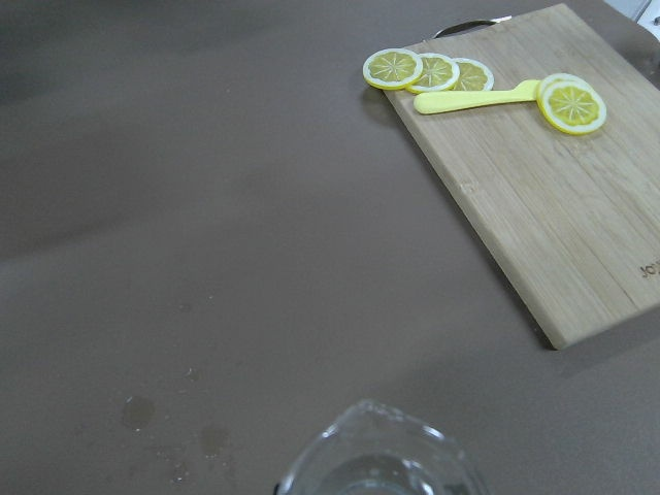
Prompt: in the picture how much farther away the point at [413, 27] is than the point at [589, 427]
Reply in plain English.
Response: My estimate is 0.218m.

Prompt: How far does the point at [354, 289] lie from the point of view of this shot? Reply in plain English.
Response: Around 0.373m.

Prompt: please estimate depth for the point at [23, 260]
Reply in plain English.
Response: Somewhere near 0.390m.

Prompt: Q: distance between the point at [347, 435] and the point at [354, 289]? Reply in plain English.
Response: Roughly 0.108m in a straight line.

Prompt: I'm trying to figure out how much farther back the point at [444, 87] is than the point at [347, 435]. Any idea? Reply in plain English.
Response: The point at [444, 87] sits 0.130m further back.

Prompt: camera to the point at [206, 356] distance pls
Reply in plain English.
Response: 0.347m, roughly.

